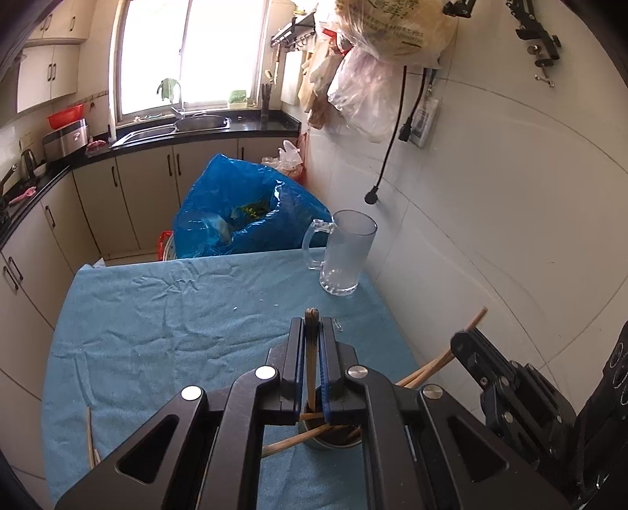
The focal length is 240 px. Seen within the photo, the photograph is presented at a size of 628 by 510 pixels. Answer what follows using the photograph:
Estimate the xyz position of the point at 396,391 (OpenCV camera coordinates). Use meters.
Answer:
(0.030, 0.045, 0.073)

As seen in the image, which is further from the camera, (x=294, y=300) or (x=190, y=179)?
(x=190, y=179)

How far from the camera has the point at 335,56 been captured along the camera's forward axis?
1.841 ft

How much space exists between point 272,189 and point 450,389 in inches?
28.70

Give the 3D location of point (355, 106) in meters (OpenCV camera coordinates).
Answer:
(0.104, -0.377, 0.487)

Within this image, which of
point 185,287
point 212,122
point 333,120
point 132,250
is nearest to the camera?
point 185,287

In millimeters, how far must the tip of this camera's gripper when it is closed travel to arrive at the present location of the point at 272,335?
277

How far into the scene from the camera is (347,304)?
18.12 inches

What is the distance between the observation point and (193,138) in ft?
3.443

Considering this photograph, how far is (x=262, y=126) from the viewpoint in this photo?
1.223m

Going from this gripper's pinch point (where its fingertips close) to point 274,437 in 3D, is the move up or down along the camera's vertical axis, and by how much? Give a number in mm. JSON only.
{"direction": "down", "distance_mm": 203}

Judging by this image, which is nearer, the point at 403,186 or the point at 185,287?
the point at 185,287

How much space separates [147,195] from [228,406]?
1509 mm

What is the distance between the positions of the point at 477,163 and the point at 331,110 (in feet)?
2.224

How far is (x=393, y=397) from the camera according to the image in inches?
2.60

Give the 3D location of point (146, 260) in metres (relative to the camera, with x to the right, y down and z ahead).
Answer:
(-1.122, -0.017, 1.361)

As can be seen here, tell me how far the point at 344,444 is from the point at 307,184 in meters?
1.138

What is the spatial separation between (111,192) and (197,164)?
591 millimetres

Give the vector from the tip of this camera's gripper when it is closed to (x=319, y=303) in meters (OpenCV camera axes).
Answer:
(0.015, 0.043, 0.322)

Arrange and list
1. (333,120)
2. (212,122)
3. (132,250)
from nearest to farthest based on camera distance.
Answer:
(333,120) → (212,122) → (132,250)

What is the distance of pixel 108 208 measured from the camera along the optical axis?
1.081m

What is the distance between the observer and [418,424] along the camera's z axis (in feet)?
0.198

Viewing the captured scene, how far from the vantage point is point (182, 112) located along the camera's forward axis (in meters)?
1.223

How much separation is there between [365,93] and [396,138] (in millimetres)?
137

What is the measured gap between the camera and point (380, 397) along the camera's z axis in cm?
6.6

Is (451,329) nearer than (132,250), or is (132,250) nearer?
(451,329)

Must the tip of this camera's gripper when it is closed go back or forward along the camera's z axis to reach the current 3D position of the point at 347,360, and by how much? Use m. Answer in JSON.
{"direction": "back", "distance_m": 0.042}
